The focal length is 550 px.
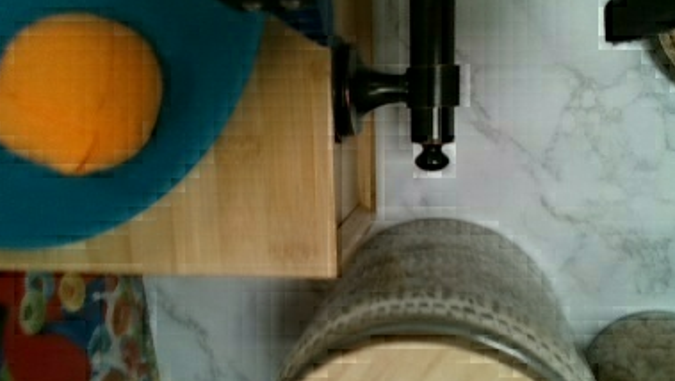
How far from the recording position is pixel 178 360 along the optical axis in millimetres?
422

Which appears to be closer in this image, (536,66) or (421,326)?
(421,326)

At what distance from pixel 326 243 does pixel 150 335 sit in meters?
0.241

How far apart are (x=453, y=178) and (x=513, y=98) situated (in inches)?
2.45

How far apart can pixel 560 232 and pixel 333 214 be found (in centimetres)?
18.0

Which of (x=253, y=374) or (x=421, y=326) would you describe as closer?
(x=421, y=326)

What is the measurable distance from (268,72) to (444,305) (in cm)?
12.0

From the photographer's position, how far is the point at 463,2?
1.092ft

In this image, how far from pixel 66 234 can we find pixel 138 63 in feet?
0.272

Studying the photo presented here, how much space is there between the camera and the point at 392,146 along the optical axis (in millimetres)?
358

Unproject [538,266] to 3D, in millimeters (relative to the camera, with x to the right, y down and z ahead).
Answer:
(130, 49, 351)

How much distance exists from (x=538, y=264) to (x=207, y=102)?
23.9 centimetres

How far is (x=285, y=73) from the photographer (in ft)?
0.749

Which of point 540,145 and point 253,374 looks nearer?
point 540,145

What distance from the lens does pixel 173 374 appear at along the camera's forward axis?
1.394 ft

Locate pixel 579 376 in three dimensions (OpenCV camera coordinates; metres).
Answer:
(0.094, 0.072, 0.212)

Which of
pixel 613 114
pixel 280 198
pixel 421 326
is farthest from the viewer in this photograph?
pixel 613 114

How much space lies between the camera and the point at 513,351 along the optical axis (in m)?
0.201

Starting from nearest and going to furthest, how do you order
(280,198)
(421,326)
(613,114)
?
1. (421,326)
2. (280,198)
3. (613,114)

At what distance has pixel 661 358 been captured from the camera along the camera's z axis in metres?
0.292

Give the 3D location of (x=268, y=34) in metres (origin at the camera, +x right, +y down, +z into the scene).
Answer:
(-0.028, -0.064, 0.227)

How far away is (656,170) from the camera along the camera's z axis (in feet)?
1.065

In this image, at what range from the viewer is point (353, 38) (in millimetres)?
290
